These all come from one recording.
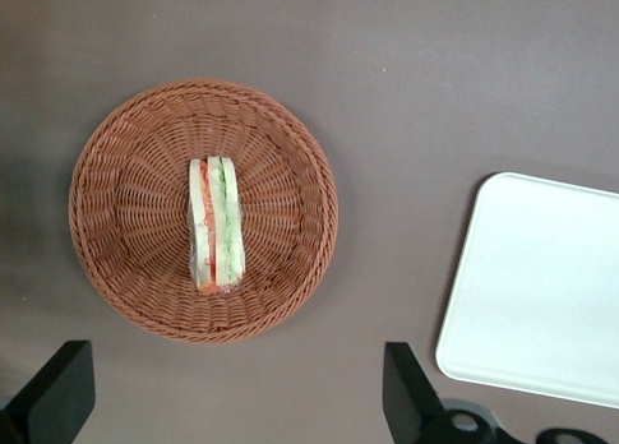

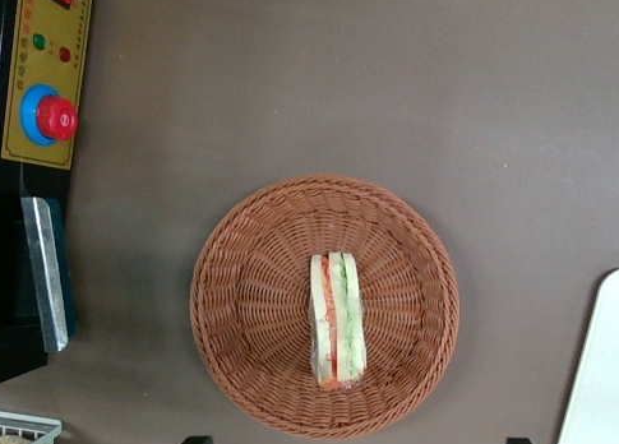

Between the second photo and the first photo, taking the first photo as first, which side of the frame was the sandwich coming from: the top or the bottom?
The top
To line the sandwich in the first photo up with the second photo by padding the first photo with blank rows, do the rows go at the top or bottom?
Top
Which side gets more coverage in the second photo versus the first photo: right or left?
Left
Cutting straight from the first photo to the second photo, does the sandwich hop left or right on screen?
Right
